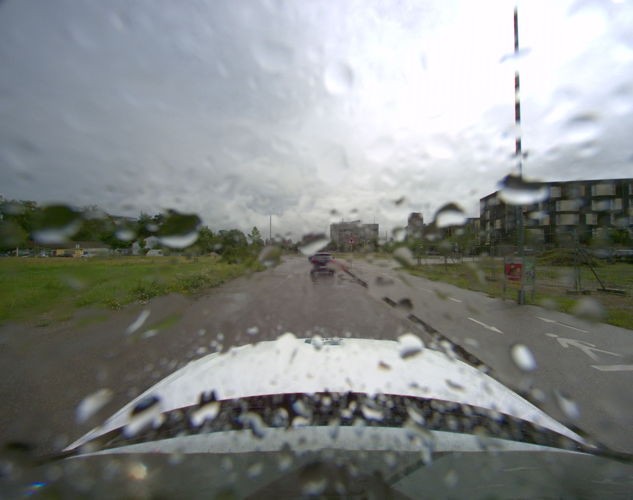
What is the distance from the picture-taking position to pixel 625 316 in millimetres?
4817

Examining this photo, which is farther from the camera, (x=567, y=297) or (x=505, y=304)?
(x=567, y=297)

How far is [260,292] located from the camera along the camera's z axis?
9218 millimetres

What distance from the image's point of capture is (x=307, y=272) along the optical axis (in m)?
15.7

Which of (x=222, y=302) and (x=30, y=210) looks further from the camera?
(x=30, y=210)

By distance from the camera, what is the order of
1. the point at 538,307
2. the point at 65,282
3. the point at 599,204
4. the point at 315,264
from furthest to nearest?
the point at 599,204 → the point at 315,264 → the point at 65,282 → the point at 538,307

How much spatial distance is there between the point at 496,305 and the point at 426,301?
167 cm

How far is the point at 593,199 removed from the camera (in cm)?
4998

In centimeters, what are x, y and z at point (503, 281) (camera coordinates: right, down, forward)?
(515, 91, 667)

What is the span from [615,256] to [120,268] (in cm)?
5247

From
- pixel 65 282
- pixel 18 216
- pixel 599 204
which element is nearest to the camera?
pixel 65 282

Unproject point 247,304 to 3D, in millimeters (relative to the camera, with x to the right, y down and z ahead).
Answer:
(-2202, 1671, 7141)

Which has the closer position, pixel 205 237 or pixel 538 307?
pixel 538 307

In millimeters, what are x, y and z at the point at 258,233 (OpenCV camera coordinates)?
(-9905, -2419, 37364)

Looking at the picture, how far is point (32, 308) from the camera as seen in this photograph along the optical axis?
6415 mm

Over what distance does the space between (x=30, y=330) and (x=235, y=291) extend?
5.45m

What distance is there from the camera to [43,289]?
804 centimetres

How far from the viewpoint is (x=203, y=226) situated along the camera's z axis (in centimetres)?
2913

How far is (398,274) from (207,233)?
2432 cm

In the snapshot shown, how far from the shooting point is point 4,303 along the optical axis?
6.09 meters

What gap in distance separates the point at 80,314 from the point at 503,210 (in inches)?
2845

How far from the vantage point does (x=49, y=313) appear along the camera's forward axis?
6.14 metres

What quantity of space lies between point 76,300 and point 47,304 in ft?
2.14
